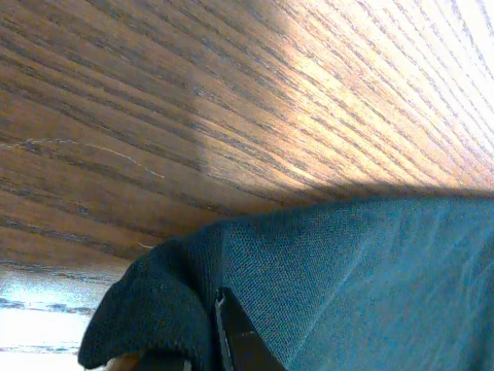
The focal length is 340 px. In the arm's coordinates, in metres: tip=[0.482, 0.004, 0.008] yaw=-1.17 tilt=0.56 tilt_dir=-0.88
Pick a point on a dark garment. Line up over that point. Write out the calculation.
Dark garment: pixel (379, 283)
Going straight down, the gripper lands at: (201, 302)
Offset right in the picture ≈ 0.115 m
Offset up in the picture ≈ -0.040 m (measured in the arm's xy plane; from this camera angle, the point appears above the landing spot)
Picture right, in the arm's axes = (cos(yaw), sin(yaw)) = (cos(-1.17), sin(-1.17)) = (0.390, -0.921)
Picture up, in the arm's axes = (-sin(yaw), cos(yaw)) = (0.921, 0.390)
Move = offset right × picture right + offset up × picture up = 0.115 × (0.390, -0.921) + (-0.040) × (0.921, 0.390) = (0.008, -0.122) m
New position = tip + move = (0.482, 0.004) + (0.008, -0.122) = (0.490, -0.118) m
Distance to move = √(0.008² + (-0.122)²) = 0.122 m
Lined up before the move (within 0.02 m)? 0.122 ≥ 0.02, so no
